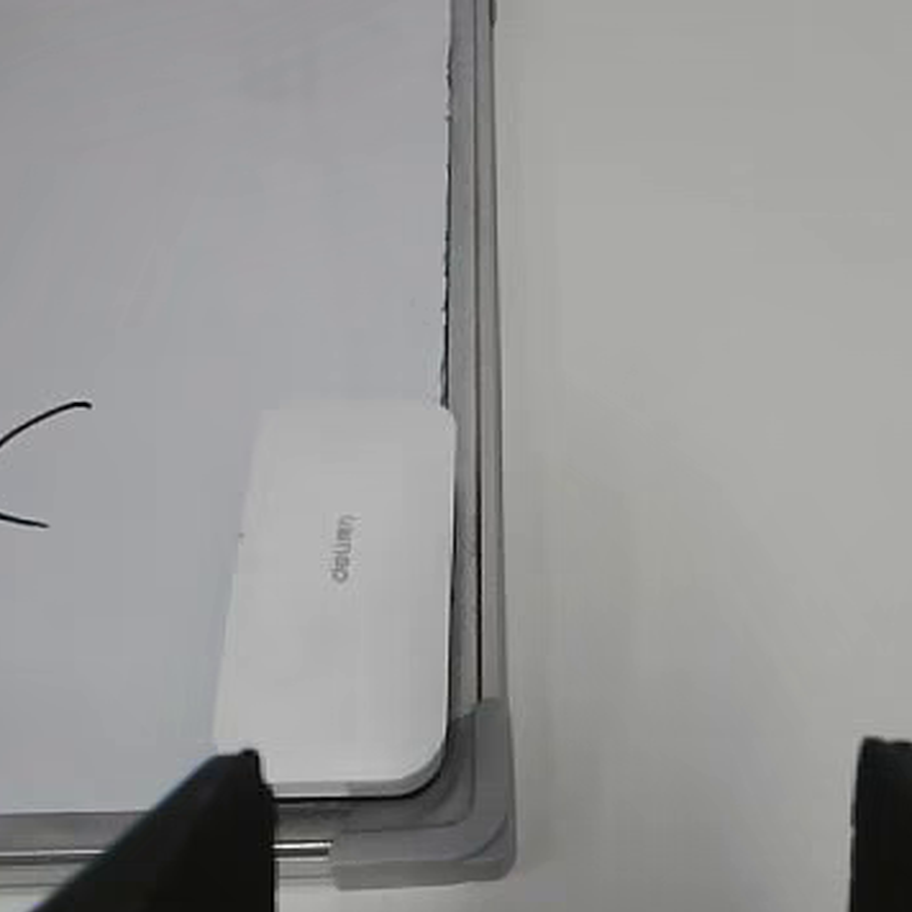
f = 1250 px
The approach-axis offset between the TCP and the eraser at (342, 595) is 22.0 cm.
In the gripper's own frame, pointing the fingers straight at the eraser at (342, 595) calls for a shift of 5.7 cm left and 8.0 cm down.
